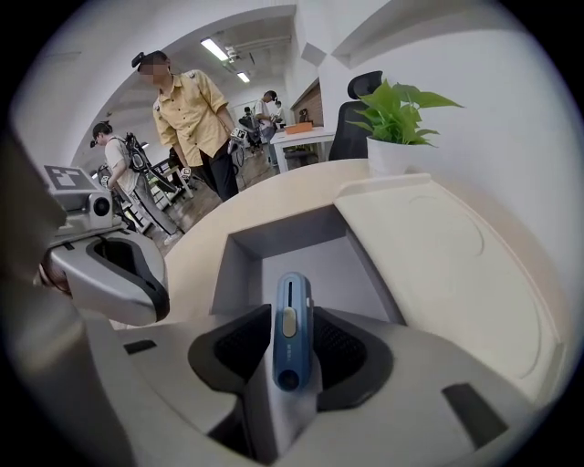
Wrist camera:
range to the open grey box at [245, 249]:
0.16 meters.
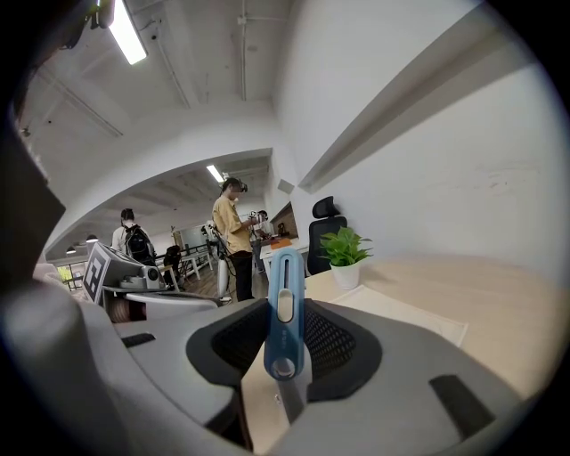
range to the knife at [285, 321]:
0.09 meters.
